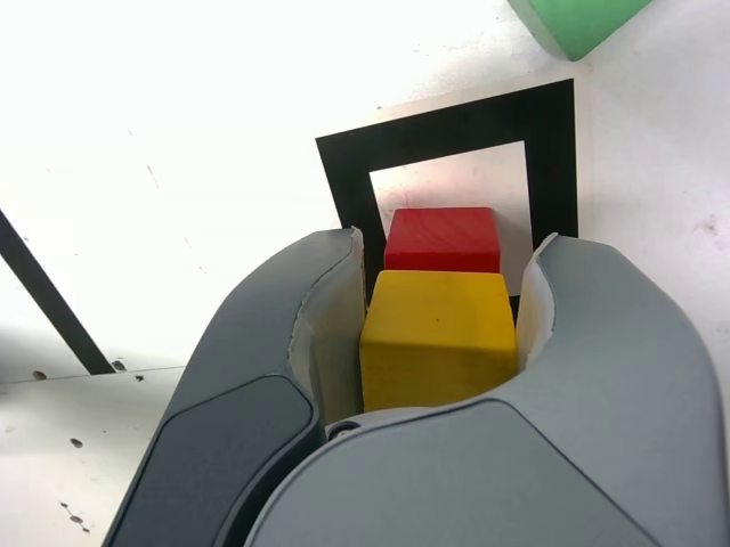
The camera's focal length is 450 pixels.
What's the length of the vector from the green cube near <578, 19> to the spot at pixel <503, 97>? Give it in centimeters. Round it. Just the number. 5
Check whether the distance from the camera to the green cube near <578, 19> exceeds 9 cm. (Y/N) Y.
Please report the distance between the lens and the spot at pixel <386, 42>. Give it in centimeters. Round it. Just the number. 16
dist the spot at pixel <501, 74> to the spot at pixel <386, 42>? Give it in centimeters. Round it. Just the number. 4
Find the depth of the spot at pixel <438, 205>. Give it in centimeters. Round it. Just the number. 19
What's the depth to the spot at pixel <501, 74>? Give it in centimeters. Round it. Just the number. 16
